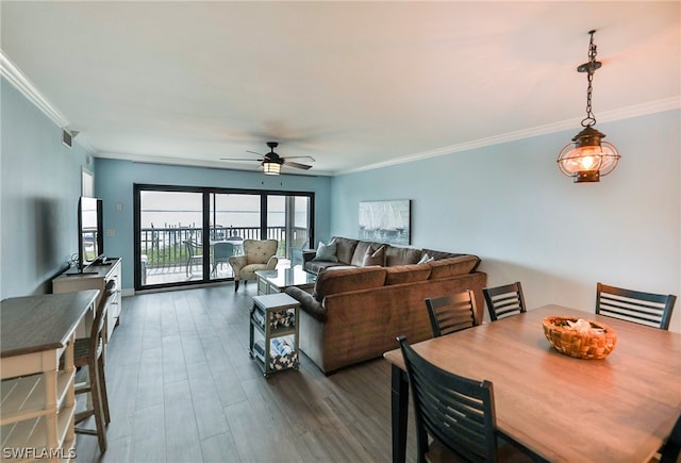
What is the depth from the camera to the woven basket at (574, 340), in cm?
157.3
